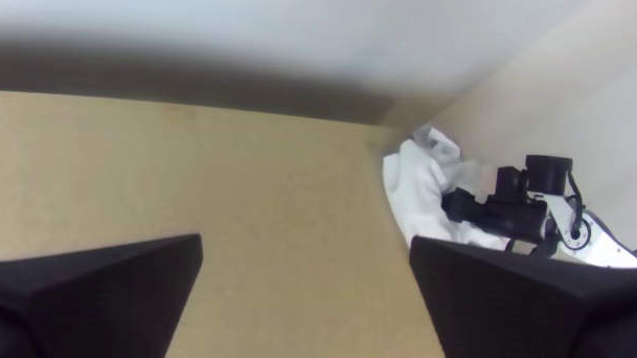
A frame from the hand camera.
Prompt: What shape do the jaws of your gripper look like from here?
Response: They look like dark, angular wedges.

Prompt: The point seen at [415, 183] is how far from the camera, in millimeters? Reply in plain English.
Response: 521 mm, roughly.

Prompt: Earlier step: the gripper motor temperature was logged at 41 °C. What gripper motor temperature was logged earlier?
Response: The gripper motor temperature was logged at 41 °C.

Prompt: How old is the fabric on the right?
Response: I can't tell from the photo.

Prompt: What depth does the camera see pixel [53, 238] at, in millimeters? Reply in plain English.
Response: Roughly 257 mm.

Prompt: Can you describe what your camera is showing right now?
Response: I see a plain tan surface with a pale, blurry area along the top. On the right, a black and white robotic arm reaches in towards a crumpled piece of white fabric. The two dark jaws of my gripper show at the lower left and lower right.

